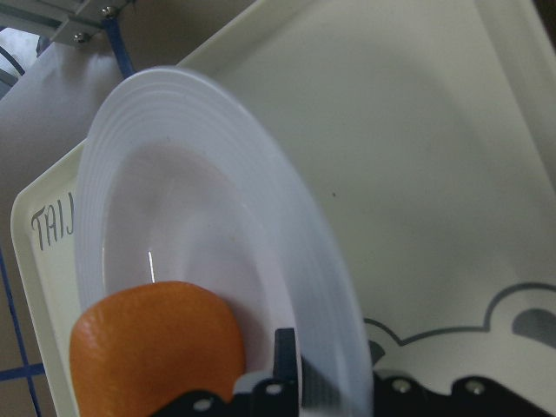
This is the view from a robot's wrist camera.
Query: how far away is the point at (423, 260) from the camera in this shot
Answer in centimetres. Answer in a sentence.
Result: It's roughly 16.6 centimetres from the lens.
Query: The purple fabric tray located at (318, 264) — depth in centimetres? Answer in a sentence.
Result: I don't see any purple fabric tray in this image.
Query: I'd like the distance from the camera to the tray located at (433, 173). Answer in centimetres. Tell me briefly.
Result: Close to 16.1 centimetres.
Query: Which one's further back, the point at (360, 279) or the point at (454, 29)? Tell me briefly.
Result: The point at (360, 279).
